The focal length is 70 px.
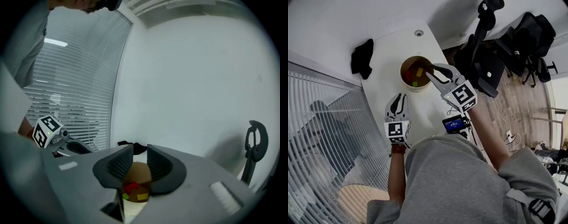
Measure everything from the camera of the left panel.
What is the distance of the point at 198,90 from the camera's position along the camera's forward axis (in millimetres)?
383

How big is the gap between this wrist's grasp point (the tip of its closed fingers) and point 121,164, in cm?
4.3

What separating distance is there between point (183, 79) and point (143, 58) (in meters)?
0.567

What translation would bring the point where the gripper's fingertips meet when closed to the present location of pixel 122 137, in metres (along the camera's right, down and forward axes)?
(-0.153, 0.180, 0.465)

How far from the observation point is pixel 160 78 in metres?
0.577

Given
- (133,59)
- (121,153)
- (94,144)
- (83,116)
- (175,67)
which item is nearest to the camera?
(121,153)

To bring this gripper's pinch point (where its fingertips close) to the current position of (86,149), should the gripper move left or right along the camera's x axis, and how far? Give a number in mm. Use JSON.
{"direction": "left", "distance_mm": 164}

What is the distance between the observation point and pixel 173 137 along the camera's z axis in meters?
0.481

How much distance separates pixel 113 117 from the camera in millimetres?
495

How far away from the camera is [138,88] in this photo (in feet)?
2.250

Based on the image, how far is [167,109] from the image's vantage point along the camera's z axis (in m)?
0.528

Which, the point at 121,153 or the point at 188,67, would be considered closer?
the point at 121,153

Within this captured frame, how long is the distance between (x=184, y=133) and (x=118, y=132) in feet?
1.759

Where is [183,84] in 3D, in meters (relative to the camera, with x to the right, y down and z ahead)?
(0.354, -0.219, 0.452)

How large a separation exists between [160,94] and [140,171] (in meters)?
0.571

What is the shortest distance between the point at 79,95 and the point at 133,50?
71.0 cm

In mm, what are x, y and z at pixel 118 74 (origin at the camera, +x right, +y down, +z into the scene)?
(-179, -313, 496)

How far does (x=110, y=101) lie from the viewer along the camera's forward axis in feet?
1.603

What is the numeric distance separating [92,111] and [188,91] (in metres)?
0.721

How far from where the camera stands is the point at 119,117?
0.537 metres

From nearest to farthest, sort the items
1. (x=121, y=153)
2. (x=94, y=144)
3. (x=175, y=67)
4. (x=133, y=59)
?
(x=121, y=153) < (x=94, y=144) < (x=175, y=67) < (x=133, y=59)

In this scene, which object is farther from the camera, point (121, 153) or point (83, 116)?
point (83, 116)

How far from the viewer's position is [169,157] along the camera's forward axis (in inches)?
2.45

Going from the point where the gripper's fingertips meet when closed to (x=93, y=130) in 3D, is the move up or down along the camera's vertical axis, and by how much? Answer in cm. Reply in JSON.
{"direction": "down", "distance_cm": 8.2}

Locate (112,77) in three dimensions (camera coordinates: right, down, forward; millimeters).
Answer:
(-220, -278, 470)

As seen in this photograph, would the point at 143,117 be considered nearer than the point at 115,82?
No

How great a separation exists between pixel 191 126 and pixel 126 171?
52.0 centimetres
